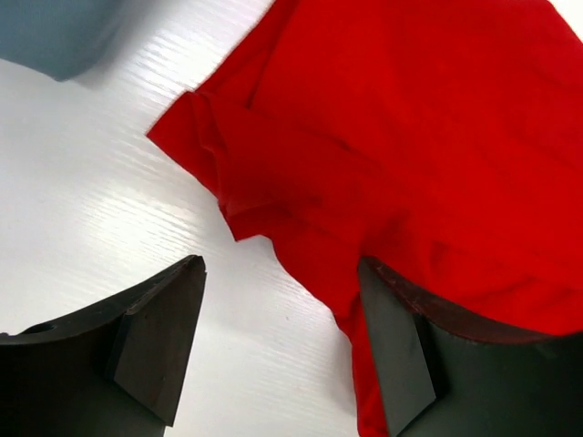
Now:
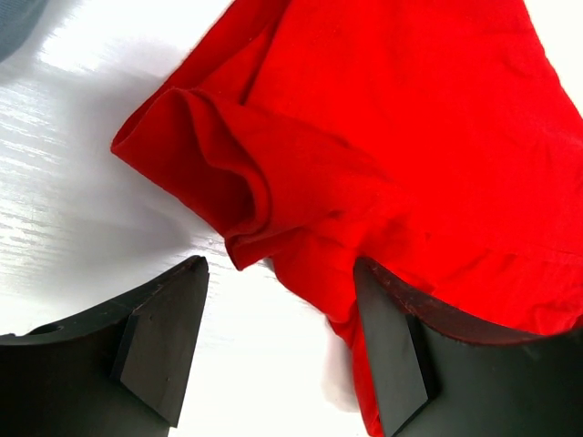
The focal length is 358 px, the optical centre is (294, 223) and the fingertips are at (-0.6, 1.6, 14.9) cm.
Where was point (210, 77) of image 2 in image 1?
[222, 85]
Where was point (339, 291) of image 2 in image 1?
[342, 287]
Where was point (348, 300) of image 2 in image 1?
[348, 296]
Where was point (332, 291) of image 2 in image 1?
[335, 286]
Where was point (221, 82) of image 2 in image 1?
[231, 90]
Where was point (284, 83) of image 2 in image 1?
[284, 89]
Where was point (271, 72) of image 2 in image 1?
[270, 78]
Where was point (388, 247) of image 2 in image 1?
[391, 250]
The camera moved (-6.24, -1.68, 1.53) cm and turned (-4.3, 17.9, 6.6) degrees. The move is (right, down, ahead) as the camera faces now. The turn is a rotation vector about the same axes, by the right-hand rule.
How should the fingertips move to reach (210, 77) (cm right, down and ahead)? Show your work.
Match in image 1: (222, 85)
Lens distortion: small
With the camera's turn undone = (222, 85) rotated by (4.3, -17.9, -6.6) degrees = (67, 50)
Parallax in x = 67 − 210 = -143 px
Pixels from centre = 67 − 294 = -227 px
Depth = (focal length × move right − pixels from centre × move ahead) ÷ parallax = (358 × (-6.24) − (-227) × 1.53) ÷ (-143) = (-2233.92 − (-347.31)) ÷ (-143) = -1886.61 ÷ (-143) = 13.2 cm
Right of the camera = (x − centre x) × depth ÷ focal length = (210 − 294) × 13.2 ÷ 358 = -3.1 cm
Down from the camera = (y − centre y) × depth ÷ focal length = (77 − 223) × 13.2 ÷ 358 = -5.4 cm
Offset = (right, down, depth) − fingertips = (-3.1, -5.4, 13.2) − (-0.6, 1.6, 14.9) = (-2.5, -7.0, -1.7) cm
Would closing now pinch that exact spot? no
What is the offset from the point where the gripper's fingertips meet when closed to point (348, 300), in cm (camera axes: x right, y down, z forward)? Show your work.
Match in image 1: (348, 296)
Lens distortion: small
With the camera's turn undone = (348, 296) rotated by (4.3, -17.9, -6.6) degrees = (242, 268)
Parallax in x = 242 − 348 = -106 px
Pixels from centre = 242 − 294 = -52 px
Depth = (focal length × move right − pixels from centre × move ahead) ÷ parallax = (358 × (-6.24) − (-52) × 1.53) ÷ (-106) = (-2233.92 − (-79.56)) ÷ (-106) = -2154.36 ÷ (-106) = 20.3 cm
Right of the camera = (x − centre x) × depth ÷ focal length = (348 − 294) × 20.3 ÷ 358 = 3.1 cm
Down from the camera = (y − centre y) × depth ÷ focal length = (300 − 223) × 20.3 ÷ 358 = 4.4 cm
Offset = (right, down, depth) − fingertips = (3.1, 4.4, 20.3) − (-0.6, 1.6, 14.9) = (3.7, 2.8, 5.4) cm
Would closing now pinch that exact spot? no
